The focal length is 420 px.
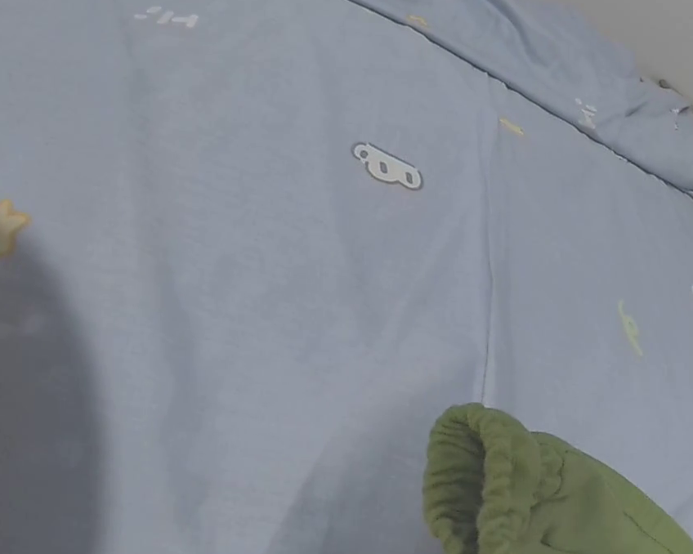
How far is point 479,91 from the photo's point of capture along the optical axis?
439mm

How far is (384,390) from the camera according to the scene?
0.20 meters

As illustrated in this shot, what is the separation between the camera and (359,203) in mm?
270

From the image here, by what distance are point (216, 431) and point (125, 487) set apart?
0.135 feet

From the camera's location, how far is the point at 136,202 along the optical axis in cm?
22.3

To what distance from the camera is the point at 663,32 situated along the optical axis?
113.4 cm

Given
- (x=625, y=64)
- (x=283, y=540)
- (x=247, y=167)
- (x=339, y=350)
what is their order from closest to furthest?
(x=283, y=540) → (x=339, y=350) → (x=247, y=167) → (x=625, y=64)

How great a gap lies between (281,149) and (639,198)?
44.5 centimetres

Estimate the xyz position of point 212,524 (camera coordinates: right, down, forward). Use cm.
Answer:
(-5.6, 8.8, 14.4)

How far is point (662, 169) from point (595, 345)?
460 millimetres

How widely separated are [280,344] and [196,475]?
0.07 m

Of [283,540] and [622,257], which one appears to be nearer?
[283,540]

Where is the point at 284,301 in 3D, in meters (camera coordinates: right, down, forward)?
(-0.030, 0.011, 0.212)

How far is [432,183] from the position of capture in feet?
1.01

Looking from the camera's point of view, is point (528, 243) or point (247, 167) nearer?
point (247, 167)

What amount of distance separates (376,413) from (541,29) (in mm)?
569

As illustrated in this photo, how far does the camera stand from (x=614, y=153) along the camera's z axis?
0.52 meters

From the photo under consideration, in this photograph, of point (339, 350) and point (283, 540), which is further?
point (339, 350)

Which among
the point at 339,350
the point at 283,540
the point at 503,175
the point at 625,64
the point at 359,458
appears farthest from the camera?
the point at 625,64

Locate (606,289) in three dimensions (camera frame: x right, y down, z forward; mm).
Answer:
(215, 2, 314)

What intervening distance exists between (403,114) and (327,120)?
7.3 cm

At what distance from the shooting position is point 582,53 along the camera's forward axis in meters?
0.54

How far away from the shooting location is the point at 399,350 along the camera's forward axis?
21.5 centimetres
